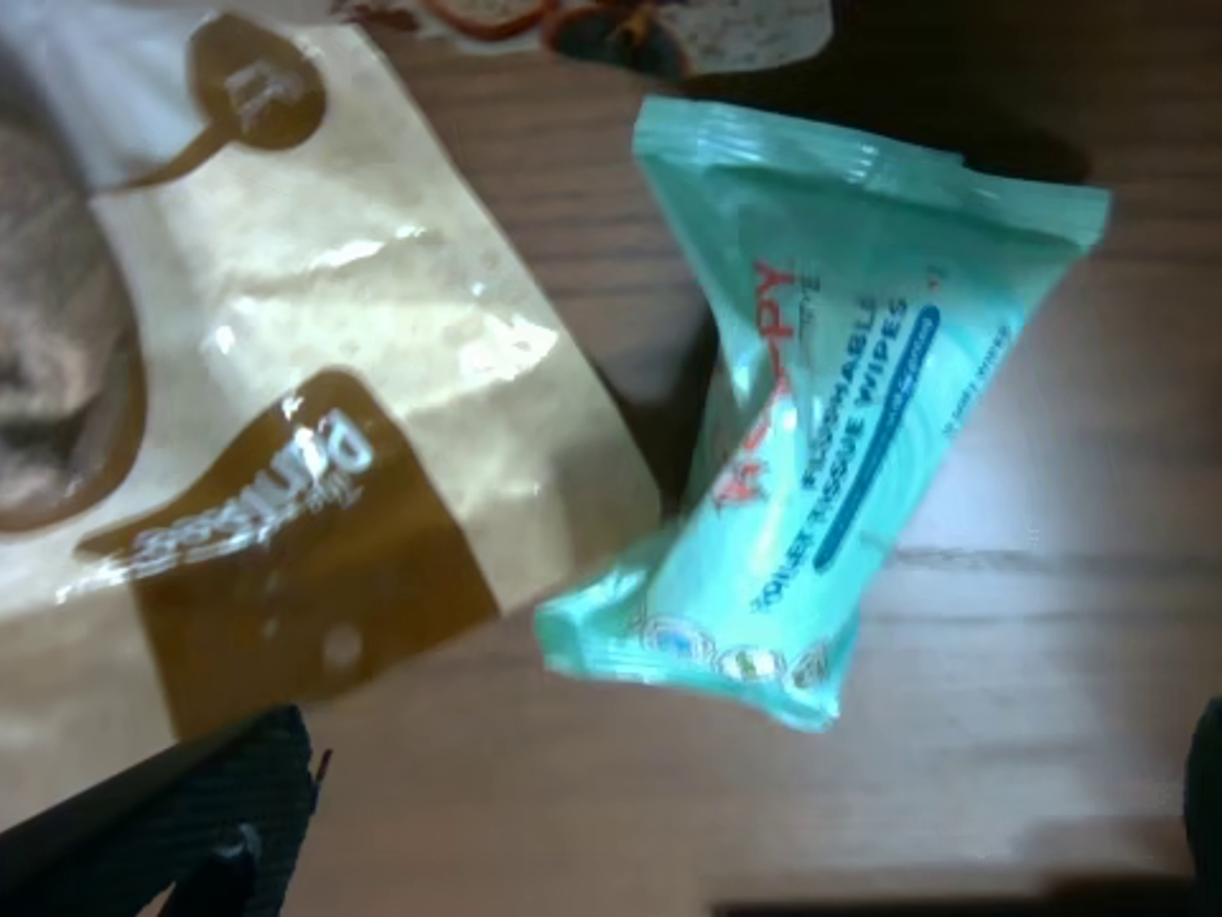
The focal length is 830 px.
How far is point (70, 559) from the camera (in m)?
0.166
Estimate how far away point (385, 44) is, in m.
0.153
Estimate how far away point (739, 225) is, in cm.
12.7
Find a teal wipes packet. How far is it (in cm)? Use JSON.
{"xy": [826, 434], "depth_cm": 13.3}
